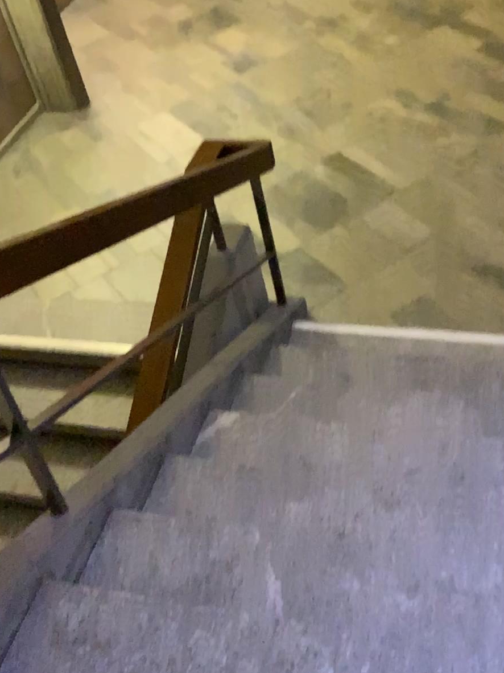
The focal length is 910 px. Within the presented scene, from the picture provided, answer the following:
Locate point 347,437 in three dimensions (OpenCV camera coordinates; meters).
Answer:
(0.31, 0.33, 2.99)

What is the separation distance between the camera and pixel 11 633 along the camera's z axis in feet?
7.23

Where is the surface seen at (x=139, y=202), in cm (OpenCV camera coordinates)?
(-34, -41, 273)

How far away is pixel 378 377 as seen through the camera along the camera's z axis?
3.44 metres

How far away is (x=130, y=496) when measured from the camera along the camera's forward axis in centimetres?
275

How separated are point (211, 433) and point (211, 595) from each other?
2.87 ft

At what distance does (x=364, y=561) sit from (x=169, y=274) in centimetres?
137

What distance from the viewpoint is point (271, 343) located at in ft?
12.6

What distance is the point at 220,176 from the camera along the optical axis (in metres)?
3.16

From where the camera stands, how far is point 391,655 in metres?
2.01

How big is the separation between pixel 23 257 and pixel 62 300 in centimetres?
269

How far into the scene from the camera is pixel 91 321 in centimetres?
470

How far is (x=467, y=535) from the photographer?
94.6 inches

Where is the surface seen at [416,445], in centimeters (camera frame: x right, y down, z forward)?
(52, 34, 288)

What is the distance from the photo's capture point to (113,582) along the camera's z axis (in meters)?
2.36
